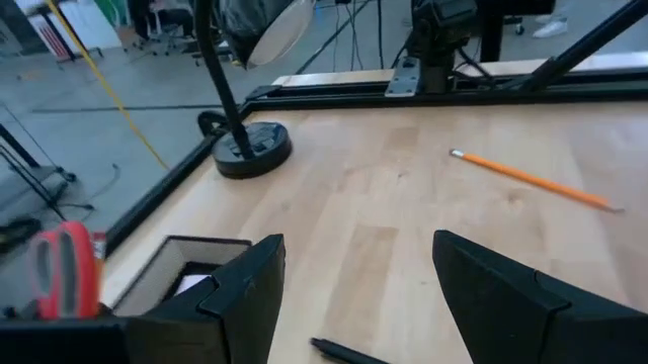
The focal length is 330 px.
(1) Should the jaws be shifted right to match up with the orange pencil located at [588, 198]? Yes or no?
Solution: yes
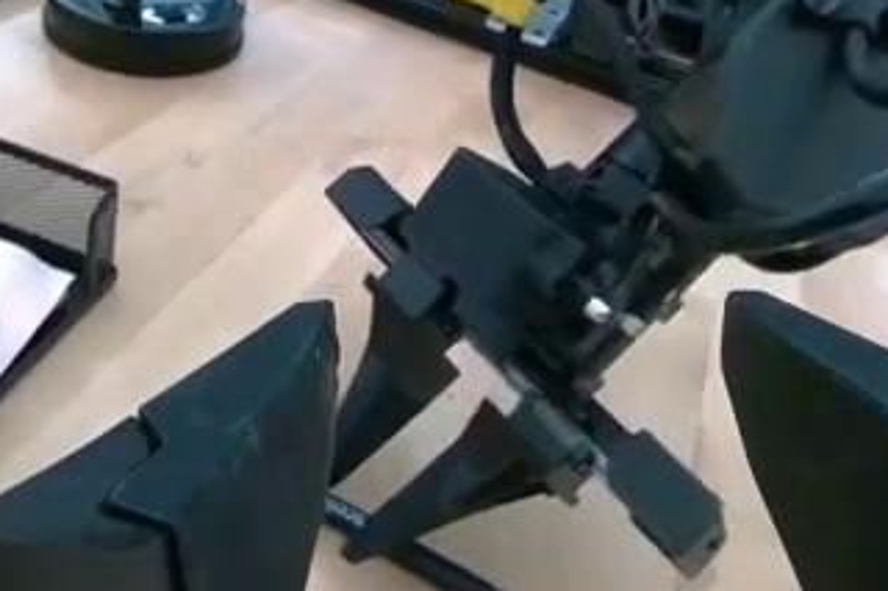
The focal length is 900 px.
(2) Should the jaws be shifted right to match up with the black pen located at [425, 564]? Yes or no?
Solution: no
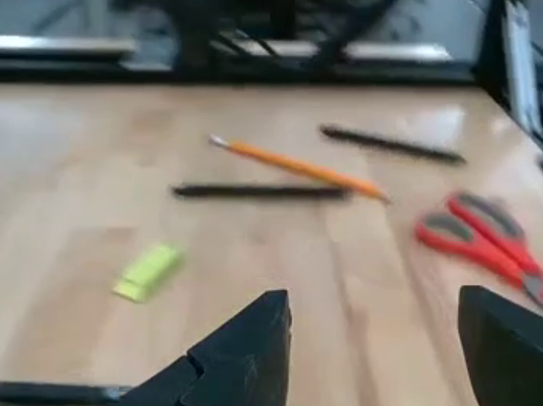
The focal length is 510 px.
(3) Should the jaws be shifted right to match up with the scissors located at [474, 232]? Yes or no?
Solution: yes
